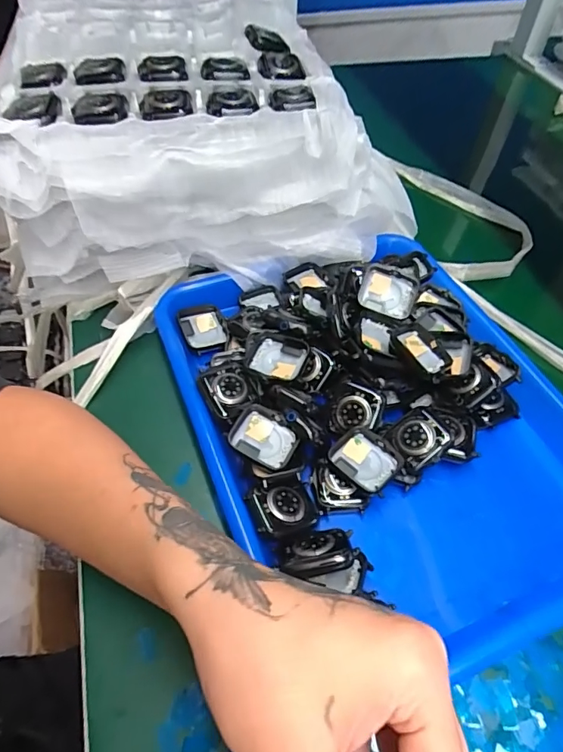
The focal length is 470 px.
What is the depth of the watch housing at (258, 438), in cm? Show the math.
Edges: (236, 420), (292, 456)
Real size ≈ 4.4 cm
Size in pixels = √((292 - 236)² + (456 - 420)²) = 67 px
Distance = focal length × real size / size in pixels = 470 × 4.4 / 67 = 30.9 cm
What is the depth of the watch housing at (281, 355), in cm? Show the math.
Edges: (246, 358), (307, 358)
Real size ≈ 4.5 cm
Size in pixels = 307 - 246 = 61 px
Distance = focal length × real size / size in pixels = 470 × 4.5 / 61 = 34.7 cm
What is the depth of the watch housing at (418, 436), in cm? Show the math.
Edges: (403, 464), (444, 426)
Real size ≈ 3.7 cm
Size in pixels = √((444 - 403)² + (464 - 426)²) = 56 px
Distance = focal length × real size / size in pixels = 470 × 3.7 / 56 = 31.1 cm
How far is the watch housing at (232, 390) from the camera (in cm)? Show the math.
Edges: (204, 371), (233, 422)
Real size ≈ 4.1 cm
Size in pixels = √((233 - 204)² + (422 - 371)²) = 59 px
Distance = focal length × real size / size in pixels = 470 × 4.1 / 59 = 32.7 cm
